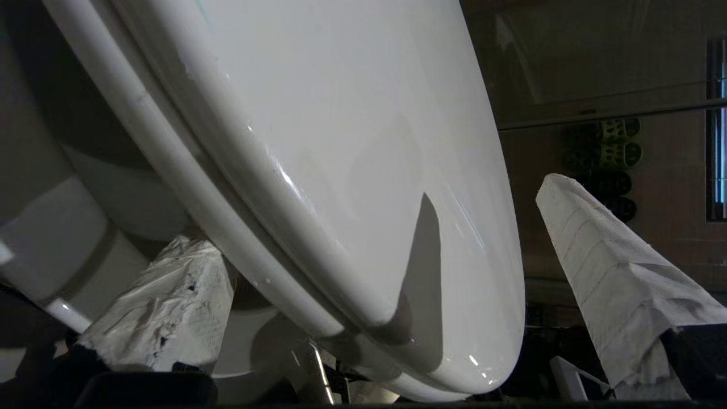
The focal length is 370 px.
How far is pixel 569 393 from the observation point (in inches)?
18.75
